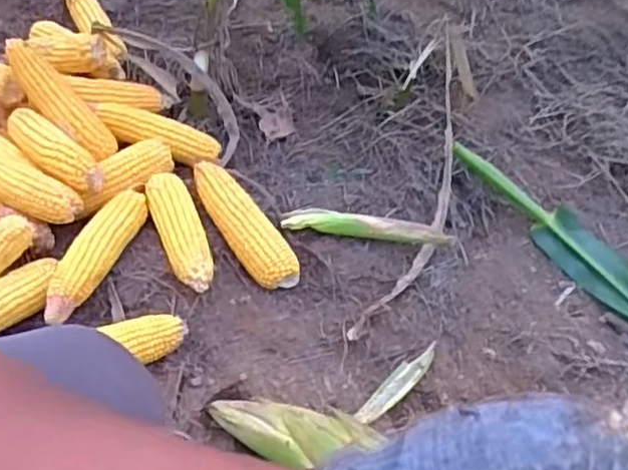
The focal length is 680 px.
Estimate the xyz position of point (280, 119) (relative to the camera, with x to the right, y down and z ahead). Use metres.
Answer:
(-0.055, -0.187, 1.103)

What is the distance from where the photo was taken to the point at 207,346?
2.761 feet

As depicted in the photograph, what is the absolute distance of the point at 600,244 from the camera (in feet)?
3.17

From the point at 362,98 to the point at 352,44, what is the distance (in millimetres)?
96

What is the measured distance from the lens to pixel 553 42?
1.25 meters

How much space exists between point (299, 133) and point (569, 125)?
0.44m

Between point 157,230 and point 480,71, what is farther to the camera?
point 480,71

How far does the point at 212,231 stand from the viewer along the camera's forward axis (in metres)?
0.92

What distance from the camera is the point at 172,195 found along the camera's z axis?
90.1cm

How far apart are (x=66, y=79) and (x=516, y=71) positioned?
0.76 metres

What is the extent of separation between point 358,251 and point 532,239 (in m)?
0.26

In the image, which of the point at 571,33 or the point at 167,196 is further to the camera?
the point at 571,33

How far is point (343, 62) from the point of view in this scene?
115.3 centimetres

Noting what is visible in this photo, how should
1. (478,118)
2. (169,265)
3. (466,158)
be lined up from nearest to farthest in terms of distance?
(169,265) → (466,158) → (478,118)

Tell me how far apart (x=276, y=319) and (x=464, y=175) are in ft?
1.17

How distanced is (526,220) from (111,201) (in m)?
0.58

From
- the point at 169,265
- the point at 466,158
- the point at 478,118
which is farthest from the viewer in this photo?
the point at 478,118

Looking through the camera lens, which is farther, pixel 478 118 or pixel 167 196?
pixel 478 118

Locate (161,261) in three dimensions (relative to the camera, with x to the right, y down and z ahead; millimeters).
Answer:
(-201, 34, 883)

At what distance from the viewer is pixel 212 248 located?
89.9 cm

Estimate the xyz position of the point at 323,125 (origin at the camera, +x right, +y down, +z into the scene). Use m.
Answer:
(0.014, -0.175, 1.100)

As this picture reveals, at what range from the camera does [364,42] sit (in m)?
1.16

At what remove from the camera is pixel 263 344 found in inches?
32.60
